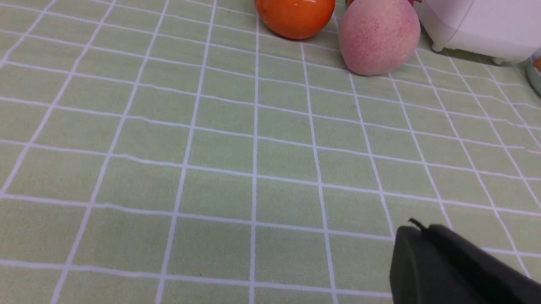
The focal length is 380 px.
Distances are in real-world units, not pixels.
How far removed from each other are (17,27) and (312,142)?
0.247 m

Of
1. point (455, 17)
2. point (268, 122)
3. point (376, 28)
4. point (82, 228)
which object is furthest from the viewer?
point (455, 17)

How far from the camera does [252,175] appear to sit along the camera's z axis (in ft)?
0.842

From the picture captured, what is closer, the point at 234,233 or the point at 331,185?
the point at 234,233

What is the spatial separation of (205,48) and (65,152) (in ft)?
0.526

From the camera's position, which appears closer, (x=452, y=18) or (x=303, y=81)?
(x=303, y=81)

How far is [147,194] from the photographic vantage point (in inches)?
8.91

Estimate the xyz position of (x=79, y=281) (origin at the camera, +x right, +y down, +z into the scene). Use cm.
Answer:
(-9.3, 6.0, 18.4)

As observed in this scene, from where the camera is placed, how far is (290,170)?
0.269 meters

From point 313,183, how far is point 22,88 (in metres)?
0.207

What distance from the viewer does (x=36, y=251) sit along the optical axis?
0.188 m

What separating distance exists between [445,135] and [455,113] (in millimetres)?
45

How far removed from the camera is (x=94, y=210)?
21.1cm

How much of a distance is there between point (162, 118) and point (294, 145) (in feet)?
0.322

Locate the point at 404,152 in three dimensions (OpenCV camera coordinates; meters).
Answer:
(0.109, -0.003, 0.316)

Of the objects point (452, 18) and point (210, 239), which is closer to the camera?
point (210, 239)

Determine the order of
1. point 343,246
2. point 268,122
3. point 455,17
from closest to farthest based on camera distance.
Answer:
point 343,246
point 268,122
point 455,17

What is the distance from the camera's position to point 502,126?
38.3 cm

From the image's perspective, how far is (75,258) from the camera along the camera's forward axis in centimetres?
19.1

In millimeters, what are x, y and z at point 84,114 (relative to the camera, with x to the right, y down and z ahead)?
(-126, -28, 256)

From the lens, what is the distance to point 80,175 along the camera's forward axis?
0.223 metres

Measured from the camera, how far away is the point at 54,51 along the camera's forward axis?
29.0 centimetres

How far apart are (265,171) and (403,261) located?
0.540 feet
